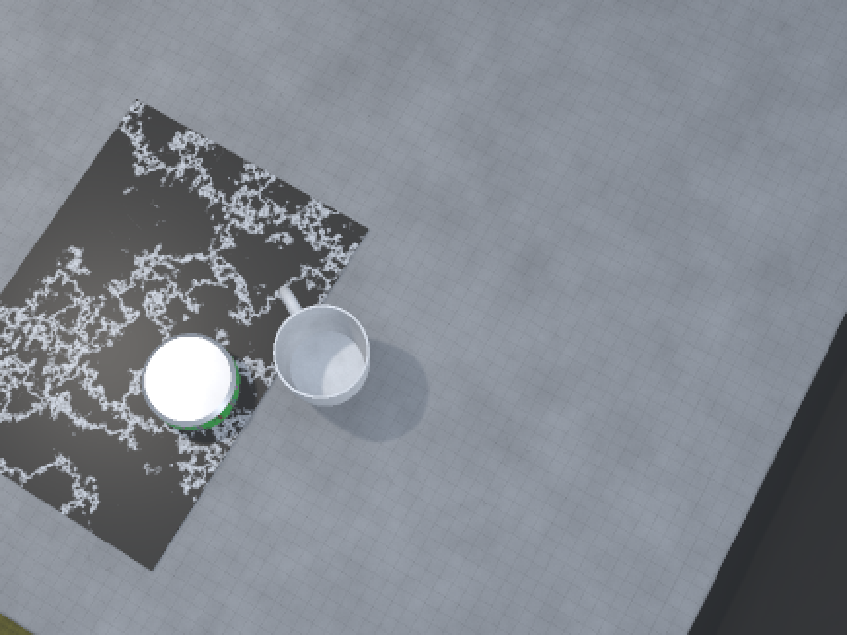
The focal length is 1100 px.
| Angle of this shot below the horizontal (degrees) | 75° |
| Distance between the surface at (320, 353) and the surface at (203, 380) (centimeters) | 10.9 centimeters |
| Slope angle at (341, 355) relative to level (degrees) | 0° |
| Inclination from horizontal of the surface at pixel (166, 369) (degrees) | 0° |
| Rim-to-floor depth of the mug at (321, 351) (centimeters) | 6.3 centimeters |
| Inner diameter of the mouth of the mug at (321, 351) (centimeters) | 7.9 centimeters |
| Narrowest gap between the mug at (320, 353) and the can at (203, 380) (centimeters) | 4.1 centimeters |
